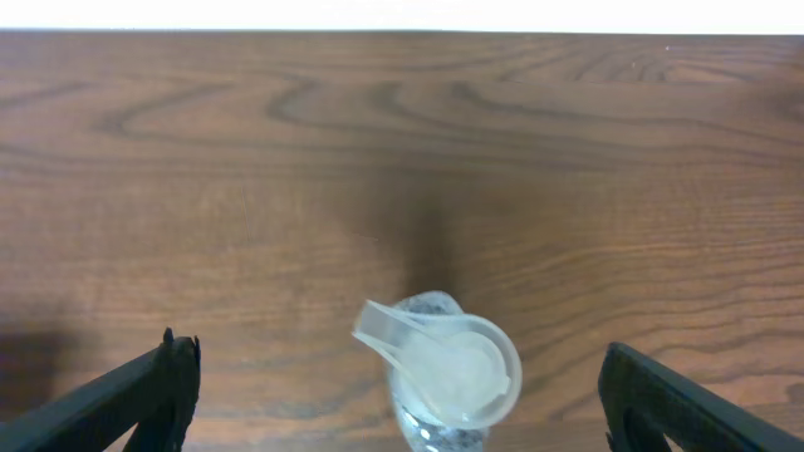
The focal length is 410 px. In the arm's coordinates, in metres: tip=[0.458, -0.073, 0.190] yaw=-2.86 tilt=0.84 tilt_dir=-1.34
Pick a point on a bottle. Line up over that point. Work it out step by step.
Bottle: pixel (447, 352)
Spot straight below the gripper: (391, 381)
Error right in the image ≈ 0.018 m
Error up in the image ≈ 0.009 m
Image right, in the arm's axes = (cos(yaw), sin(yaw)) = (cos(-2.86), sin(-2.86)) = (-0.961, -0.278)
Image up, in the arm's axes = (-sin(yaw), cos(yaw)) = (0.278, -0.961)
Move = error right * image right + error up * image up = 0.018 * (-0.961, -0.278) + 0.009 * (0.278, -0.961) = (-0.015, -0.014) m
New position = tip + move = (0.458, -0.073) + (-0.015, -0.014) = (0.443, -0.087) m
Length of the move = sqrt((-0.015)^2 + (-0.014)^2) = 0.021 m
Lined up before the move (within 0.02 m)? 0.021 >= 0.02, so no
